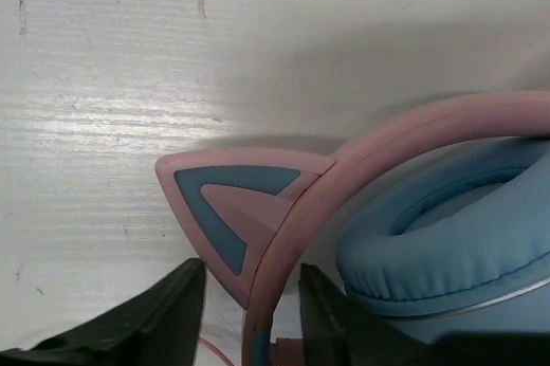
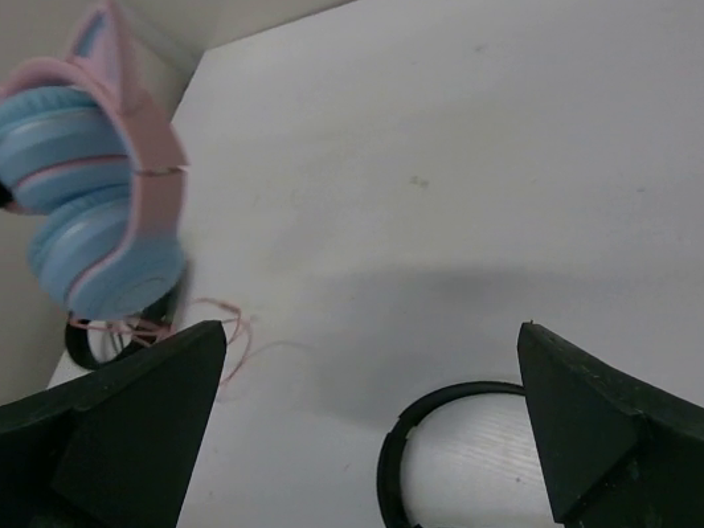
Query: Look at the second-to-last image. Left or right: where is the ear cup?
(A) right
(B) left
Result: (A)
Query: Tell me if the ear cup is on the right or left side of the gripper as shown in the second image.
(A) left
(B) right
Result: (A)
